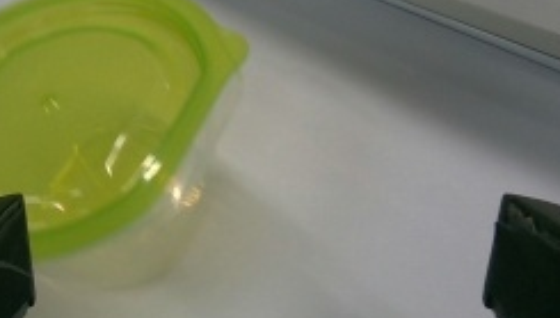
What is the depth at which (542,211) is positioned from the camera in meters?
0.09

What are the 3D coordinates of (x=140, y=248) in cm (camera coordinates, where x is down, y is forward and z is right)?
(3.3, 17.7, -5.1)

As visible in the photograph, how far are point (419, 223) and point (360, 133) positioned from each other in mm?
42

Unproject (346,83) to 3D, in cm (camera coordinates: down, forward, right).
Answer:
(-3.1, 21.0, 2.6)

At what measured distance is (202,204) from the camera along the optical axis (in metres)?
0.18

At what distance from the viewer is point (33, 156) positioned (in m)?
0.16

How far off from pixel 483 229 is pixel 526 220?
8.6 cm

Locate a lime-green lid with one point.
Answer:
(62, 129)

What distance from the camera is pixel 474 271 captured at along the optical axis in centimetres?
16.1

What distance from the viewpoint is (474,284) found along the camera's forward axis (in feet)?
0.52

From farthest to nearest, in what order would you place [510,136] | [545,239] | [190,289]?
[510,136]
[190,289]
[545,239]

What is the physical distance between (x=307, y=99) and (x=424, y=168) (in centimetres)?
5.4

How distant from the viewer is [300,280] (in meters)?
0.16

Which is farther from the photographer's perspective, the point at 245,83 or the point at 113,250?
the point at 245,83

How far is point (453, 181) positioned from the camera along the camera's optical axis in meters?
0.18

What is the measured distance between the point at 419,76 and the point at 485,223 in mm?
66

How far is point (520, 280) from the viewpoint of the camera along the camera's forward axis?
0.285ft

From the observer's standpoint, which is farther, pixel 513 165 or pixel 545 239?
pixel 513 165
